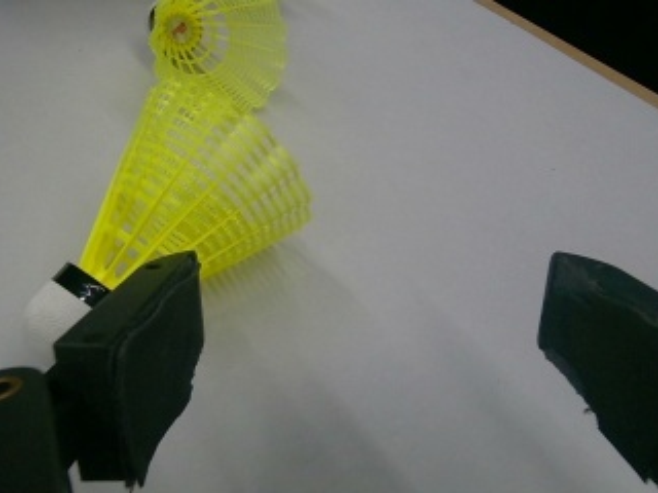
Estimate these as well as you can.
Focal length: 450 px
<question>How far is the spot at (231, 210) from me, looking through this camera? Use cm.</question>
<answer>12.6</answer>
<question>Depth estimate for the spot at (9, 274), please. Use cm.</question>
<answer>14.0</answer>
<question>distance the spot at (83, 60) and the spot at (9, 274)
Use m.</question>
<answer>0.134</answer>
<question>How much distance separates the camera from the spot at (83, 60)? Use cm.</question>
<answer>22.3</answer>
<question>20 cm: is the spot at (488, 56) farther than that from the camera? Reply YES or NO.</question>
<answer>YES</answer>
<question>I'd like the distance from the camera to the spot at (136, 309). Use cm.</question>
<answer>7.0</answer>
